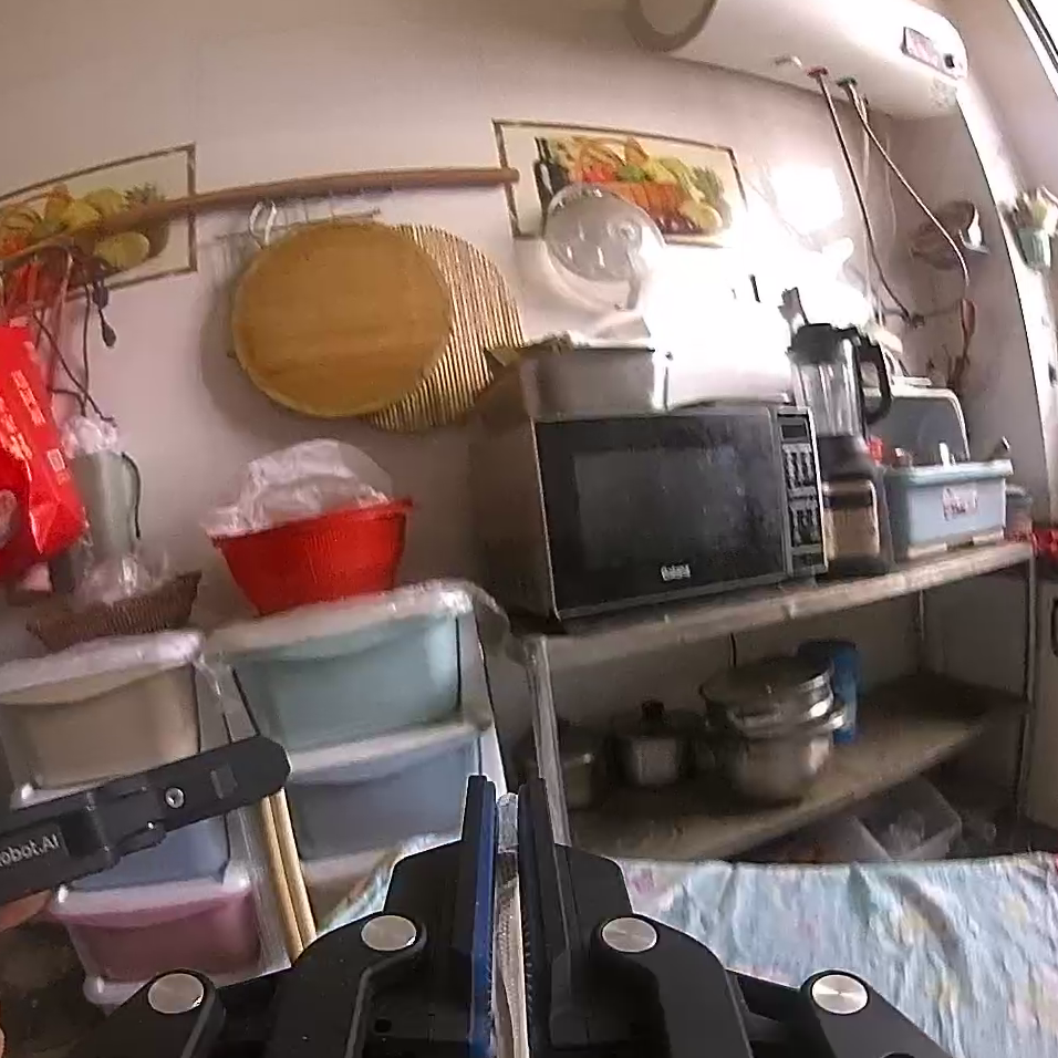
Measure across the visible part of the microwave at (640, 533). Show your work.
Physical span ≈ 25.5 cm
Opposite edges: (636, 414), (643, 605)
Span in pixels = √((643 - 636)² + (605 - 414)²) = 191 px
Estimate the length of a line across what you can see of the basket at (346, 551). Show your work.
Physical span ≈ 23.4 cm
Opposite edges: (233, 576), (404, 541)
Span in pixels = √((404 - 233)² + (576 - 541)²) = 175 px
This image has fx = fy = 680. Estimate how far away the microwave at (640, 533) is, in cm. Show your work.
Distance from the camera = focal length · physical span / span in pixels = 680 · 25.5 / 191 = 90.8 cm
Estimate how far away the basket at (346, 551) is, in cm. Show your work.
Distance from the camera = focal length · physical span / span in pixels = 680 · 23.4 / 175 = 90.9 cm
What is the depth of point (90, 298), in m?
0.927
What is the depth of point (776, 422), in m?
0.931
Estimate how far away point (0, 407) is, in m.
0.749
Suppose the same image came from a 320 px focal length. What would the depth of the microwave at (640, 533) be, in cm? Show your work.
Distance from the camera = focal length · physical span / span in pixels = 320 · 25.5 / 191 = 42.7 cm
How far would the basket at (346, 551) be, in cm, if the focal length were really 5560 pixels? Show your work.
Distance from the camera = focal length · physical span / span in pixels = 5560 · 23.4 / 175 = 743.5 cm
